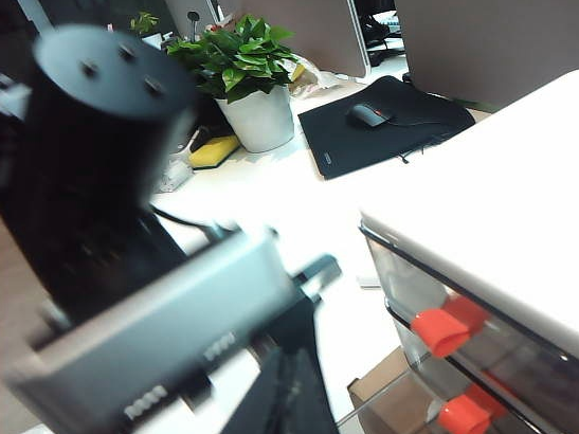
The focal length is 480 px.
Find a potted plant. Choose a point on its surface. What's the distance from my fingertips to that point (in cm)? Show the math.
Where the fingertips would meet: at (291, 370), depth ≈ 9.6 cm
Potted plant: at (235, 65), depth ≈ 88.7 cm
Forward = object depth − fingertip depth = 88.7 − 9.6 = 79.1 cm
Right of the fingertips ≈ -17.7 cm
Down from the fingertips ≈ -25.4 cm
Distance = √(forward² + right² + down²) = √(79.1² + (-17.7)² + (-25.4)²) = 84.9 cm
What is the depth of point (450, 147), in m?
0.230
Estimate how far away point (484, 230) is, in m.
0.170
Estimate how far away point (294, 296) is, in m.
0.209
